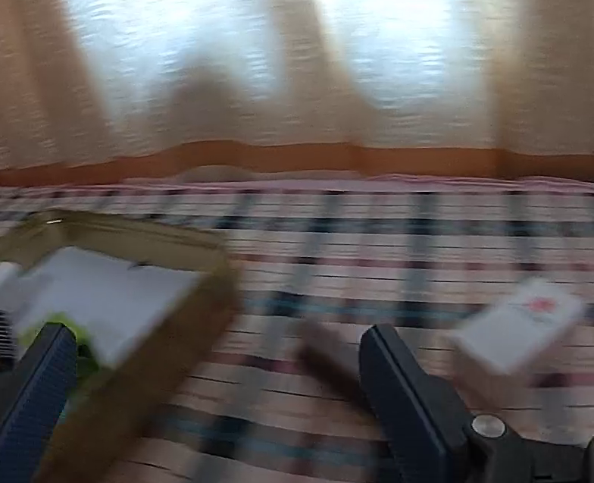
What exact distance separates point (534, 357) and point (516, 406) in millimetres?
27

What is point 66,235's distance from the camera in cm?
36.5

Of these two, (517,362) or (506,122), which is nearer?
(517,362)

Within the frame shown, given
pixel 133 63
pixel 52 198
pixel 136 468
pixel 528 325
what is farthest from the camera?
pixel 52 198

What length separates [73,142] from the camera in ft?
1.679

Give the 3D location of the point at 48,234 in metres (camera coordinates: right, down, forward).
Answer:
(-0.210, -0.003, 0.357)

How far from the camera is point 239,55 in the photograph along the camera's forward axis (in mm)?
426

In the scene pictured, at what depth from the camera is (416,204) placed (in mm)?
403

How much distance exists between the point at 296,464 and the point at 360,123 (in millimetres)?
326

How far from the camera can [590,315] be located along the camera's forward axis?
0.253m

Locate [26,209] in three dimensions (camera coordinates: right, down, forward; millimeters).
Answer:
(-326, -35, 495)

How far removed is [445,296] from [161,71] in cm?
36.6

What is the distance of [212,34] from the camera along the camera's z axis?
1.407 ft

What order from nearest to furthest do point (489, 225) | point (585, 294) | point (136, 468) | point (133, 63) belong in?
1. point (136, 468)
2. point (585, 294)
3. point (489, 225)
4. point (133, 63)

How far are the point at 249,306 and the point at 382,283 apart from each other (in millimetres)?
92

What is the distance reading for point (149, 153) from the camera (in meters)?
0.504

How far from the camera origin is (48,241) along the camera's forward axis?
14.14 inches

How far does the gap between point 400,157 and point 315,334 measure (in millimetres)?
255

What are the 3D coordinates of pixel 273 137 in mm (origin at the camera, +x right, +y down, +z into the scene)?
(-22, -105, 465)

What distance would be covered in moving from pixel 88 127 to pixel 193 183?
0.483ft

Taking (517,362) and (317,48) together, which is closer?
(517,362)

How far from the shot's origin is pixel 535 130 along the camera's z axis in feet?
1.300

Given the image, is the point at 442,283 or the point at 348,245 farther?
the point at 348,245
